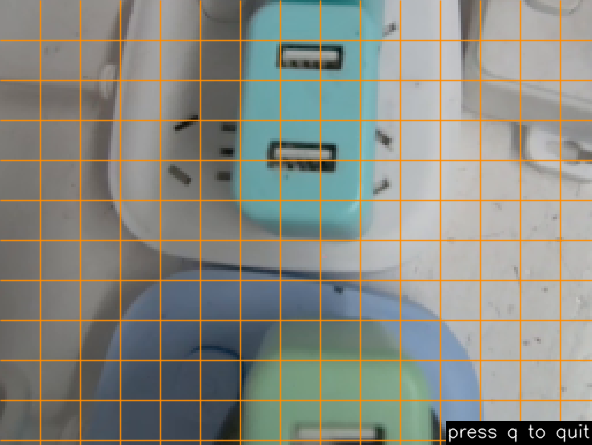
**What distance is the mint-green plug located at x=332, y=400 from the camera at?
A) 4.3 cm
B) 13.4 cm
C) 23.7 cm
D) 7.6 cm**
D

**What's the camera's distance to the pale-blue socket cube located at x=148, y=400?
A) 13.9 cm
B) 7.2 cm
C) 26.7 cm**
A

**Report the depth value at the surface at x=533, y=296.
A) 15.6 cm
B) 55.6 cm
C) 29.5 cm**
A

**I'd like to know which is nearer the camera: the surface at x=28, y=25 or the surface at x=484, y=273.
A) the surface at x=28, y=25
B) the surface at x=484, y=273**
B

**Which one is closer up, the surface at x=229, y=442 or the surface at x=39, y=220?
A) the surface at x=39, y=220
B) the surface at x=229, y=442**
B

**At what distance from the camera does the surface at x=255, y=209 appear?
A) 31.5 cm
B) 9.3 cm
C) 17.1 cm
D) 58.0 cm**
B

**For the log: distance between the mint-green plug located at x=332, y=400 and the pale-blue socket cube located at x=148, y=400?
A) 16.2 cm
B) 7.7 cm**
B

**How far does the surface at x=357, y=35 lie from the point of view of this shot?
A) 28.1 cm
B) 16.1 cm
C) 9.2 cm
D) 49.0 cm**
C

